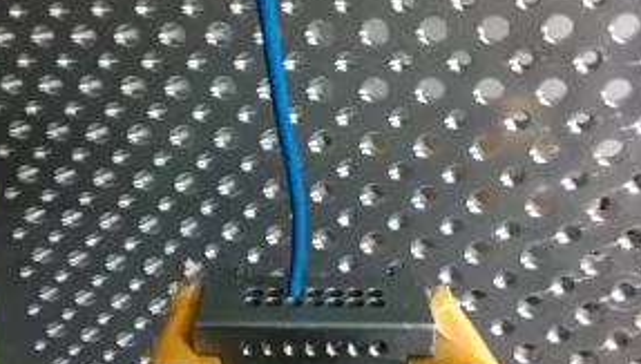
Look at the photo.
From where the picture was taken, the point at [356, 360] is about 11.4 cm away.
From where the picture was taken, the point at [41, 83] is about 28.8 cm away.
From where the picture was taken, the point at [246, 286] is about 12.4 cm away.
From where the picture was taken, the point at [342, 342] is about 11.3 cm away.
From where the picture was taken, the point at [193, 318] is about 12.2 cm away.
